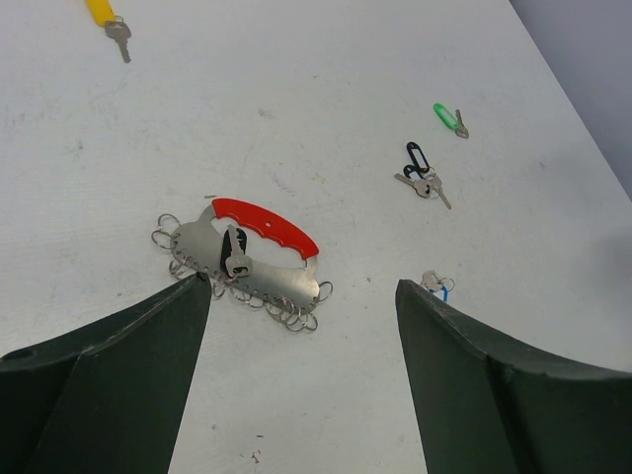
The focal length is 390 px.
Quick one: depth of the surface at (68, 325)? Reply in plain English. I'd estimate 30 cm.
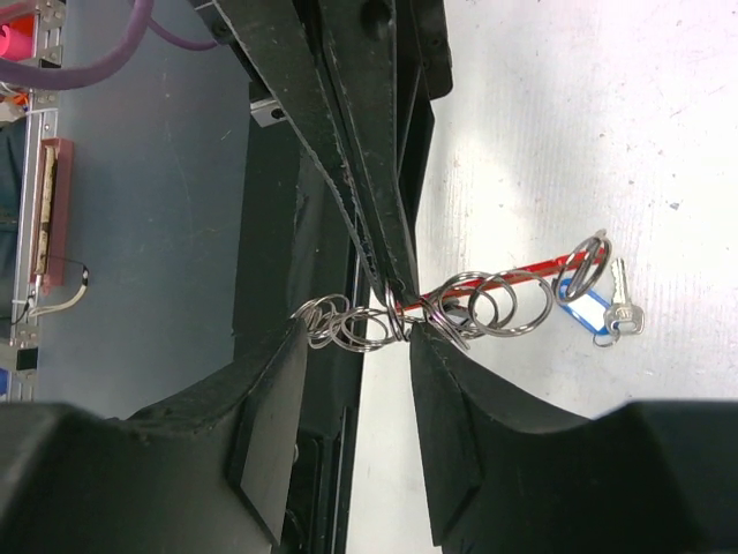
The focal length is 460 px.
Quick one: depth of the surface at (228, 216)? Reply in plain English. I'd estimate 48 cm.
